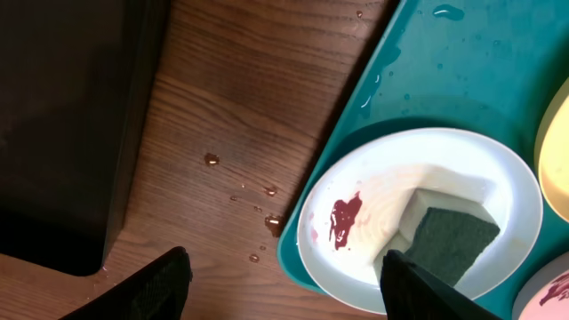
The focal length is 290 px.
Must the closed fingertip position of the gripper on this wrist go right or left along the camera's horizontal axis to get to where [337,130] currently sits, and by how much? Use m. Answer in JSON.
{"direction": "right", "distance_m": 0.038}

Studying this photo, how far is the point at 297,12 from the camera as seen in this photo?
0.187 m

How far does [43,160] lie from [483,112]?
1.155 feet

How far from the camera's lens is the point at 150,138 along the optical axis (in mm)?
231

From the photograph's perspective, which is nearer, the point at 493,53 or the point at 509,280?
the point at 493,53

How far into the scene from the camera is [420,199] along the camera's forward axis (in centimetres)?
22.2

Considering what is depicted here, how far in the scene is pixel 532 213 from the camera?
0.725ft

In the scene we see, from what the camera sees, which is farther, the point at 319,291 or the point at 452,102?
the point at 319,291

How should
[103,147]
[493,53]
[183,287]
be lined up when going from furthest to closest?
[103,147] → [493,53] → [183,287]

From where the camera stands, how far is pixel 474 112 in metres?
0.206

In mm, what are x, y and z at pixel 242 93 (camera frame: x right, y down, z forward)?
(-32, -49, 212)

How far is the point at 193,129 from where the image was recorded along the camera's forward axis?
22.6 centimetres

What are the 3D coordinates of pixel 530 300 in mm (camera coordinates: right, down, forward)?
(221, 125, 258)

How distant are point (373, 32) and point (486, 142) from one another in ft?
0.366

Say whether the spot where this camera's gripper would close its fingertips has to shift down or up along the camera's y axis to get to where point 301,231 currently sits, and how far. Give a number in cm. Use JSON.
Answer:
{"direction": "down", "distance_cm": 2.5}

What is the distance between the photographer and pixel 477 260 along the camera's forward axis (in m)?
0.257

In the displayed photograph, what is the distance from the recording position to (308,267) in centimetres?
25.1

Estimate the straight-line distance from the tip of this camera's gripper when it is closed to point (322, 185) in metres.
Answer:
0.139

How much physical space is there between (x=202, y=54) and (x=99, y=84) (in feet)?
0.272

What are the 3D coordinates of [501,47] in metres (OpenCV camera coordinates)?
(0.141, -0.074, 0.187)

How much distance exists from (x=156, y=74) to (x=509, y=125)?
26.1 centimetres

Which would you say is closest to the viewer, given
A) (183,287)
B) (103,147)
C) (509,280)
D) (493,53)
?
(183,287)

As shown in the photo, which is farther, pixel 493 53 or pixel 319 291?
pixel 319 291

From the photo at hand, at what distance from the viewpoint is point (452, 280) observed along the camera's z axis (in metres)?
0.228

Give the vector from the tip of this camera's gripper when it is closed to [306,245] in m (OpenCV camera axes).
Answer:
(0.019, 0.040, 0.155)

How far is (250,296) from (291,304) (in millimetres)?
44

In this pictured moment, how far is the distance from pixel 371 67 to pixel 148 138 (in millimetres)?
178
